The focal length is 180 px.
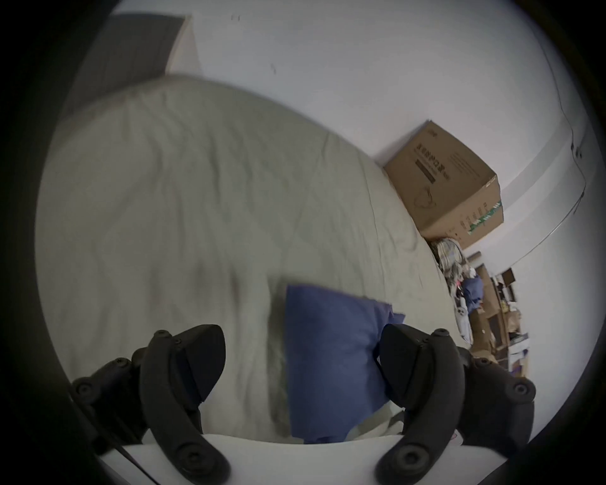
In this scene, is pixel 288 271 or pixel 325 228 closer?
pixel 288 271

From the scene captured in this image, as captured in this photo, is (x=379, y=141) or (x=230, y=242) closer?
(x=230, y=242)

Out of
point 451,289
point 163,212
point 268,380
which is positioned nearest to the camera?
point 268,380

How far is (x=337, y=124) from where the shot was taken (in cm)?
88.9

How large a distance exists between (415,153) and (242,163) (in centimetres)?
106.1

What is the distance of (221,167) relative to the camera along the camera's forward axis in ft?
0.93

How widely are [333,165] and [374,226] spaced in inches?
9.85

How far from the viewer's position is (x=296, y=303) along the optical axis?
0.673ft

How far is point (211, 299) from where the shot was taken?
0.567ft

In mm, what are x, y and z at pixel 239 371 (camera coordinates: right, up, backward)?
(-66, -132, -146)

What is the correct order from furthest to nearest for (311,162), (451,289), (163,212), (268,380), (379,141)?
(379,141) → (451,289) → (311,162) → (163,212) → (268,380)

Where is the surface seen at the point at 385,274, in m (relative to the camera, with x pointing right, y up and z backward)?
(0.190, -0.073, -0.382)

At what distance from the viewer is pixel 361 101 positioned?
0.76 m

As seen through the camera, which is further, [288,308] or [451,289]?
[451,289]

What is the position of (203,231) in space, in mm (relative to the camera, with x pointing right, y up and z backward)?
(-129, 15, -208)

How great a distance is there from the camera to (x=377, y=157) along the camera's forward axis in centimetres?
106.1

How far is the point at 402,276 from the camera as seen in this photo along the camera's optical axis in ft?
1.41

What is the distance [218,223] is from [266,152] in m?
0.25

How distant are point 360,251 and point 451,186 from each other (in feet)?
2.32

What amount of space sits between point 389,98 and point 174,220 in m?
1.16

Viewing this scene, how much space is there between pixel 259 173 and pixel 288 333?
0.951 feet

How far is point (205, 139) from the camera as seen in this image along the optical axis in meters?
0.30

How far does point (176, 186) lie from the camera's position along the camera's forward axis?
0.706 ft
